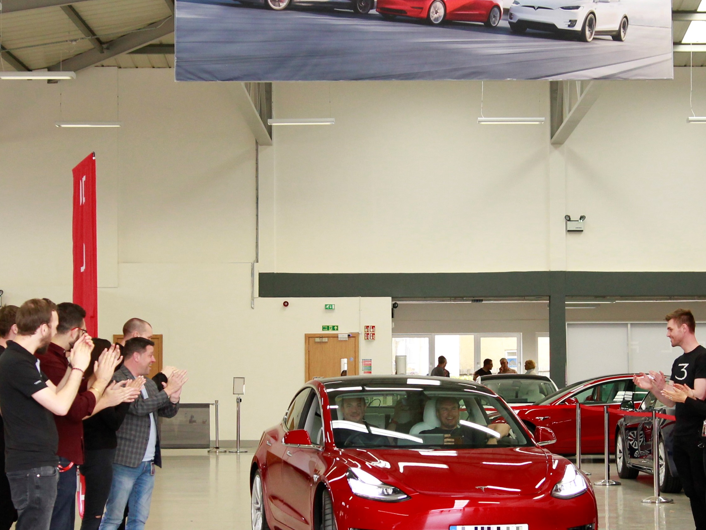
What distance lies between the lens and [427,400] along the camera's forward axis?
7279mm

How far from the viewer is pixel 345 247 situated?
2096cm

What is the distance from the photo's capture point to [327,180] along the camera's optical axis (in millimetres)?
21085

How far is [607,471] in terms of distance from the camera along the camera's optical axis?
40.2 ft

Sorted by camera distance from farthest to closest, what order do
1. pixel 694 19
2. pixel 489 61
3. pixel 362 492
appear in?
pixel 694 19
pixel 489 61
pixel 362 492

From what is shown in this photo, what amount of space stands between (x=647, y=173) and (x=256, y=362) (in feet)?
26.9

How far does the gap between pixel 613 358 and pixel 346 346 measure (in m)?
5.32

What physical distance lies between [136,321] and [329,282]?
1357 centimetres

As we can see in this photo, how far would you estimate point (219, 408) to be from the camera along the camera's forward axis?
20.3 meters

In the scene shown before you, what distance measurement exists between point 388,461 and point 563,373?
48.8 feet

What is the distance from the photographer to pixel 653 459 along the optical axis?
1203 cm

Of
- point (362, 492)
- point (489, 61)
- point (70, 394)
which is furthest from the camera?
point (489, 61)

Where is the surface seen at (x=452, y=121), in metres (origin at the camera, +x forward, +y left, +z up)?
(21.05, -1.89, 2.69)

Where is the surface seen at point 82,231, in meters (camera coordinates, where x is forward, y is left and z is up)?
(10.09, 2.40, 0.29)

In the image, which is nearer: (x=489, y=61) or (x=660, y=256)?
(x=489, y=61)

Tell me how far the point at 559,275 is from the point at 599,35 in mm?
13505

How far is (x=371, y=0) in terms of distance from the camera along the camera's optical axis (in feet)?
24.5

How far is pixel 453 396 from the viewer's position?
24.1 ft

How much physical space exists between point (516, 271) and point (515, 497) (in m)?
14.9

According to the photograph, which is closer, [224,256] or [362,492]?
[362,492]

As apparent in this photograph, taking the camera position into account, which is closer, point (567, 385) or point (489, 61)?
point (489, 61)

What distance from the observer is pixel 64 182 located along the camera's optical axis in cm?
2121

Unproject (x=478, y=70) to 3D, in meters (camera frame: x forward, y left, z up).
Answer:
(7.47, -0.84, 1.29)
